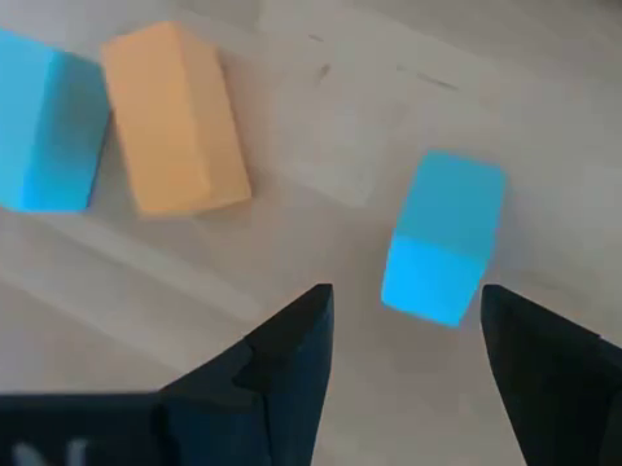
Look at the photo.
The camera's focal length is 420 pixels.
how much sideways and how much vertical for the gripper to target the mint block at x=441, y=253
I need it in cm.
0.8 to the right, 0.8 up
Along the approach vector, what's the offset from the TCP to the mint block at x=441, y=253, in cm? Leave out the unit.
1.4
